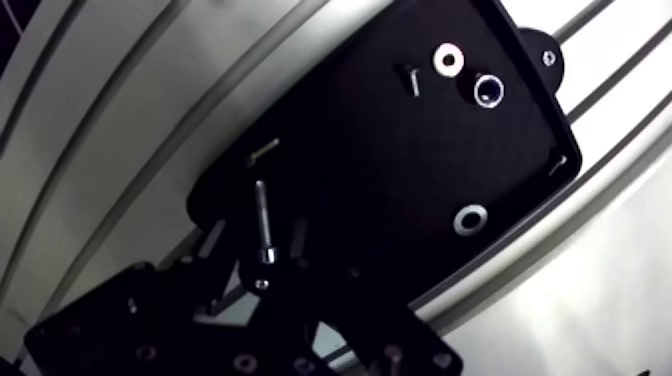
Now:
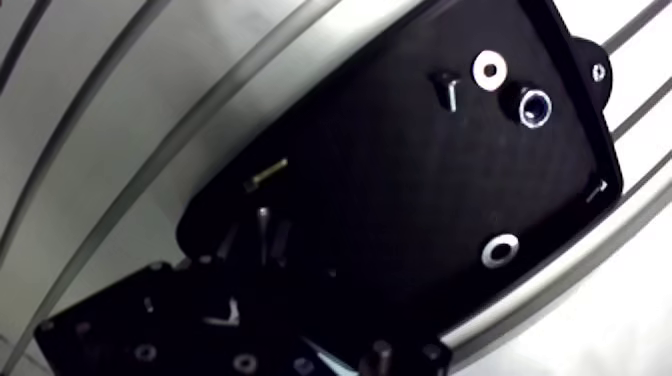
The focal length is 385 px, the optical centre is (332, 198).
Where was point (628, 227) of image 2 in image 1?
[597, 201]
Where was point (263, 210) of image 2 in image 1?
[259, 182]
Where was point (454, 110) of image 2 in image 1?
[417, 95]
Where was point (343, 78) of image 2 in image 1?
[323, 71]
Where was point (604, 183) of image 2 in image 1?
[564, 157]
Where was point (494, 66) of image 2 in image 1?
[452, 56]
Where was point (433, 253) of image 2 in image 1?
[409, 221]
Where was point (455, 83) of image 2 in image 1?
[416, 71]
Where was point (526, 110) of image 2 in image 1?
[481, 93]
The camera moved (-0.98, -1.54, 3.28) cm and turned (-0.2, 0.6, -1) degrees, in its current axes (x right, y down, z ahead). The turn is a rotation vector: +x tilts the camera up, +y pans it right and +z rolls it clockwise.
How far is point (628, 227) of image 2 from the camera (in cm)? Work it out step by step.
In image 1: (597, 201)
Lens distortion: too large to triangulate
Depth by eye ≈ 20.7 cm
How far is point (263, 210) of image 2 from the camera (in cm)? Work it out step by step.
In image 1: (259, 182)
Lens distortion: small
Without the rotation = (259, 182) rotated by (0.2, -0.6, 1) degrees = (255, 179)
Disparity in y = 179 − 210 = -31 px
Pixels from centre = 179 − 198 = -19 px
Depth = (focal length × move down − pixels from centre × move ahead) / disparity = (385 × (-1.54) − (-19) × 3.28) / (-31) = (-592.9 − (-62.32)) / (-31) = -530.58 / (-31) = 17.1 cm
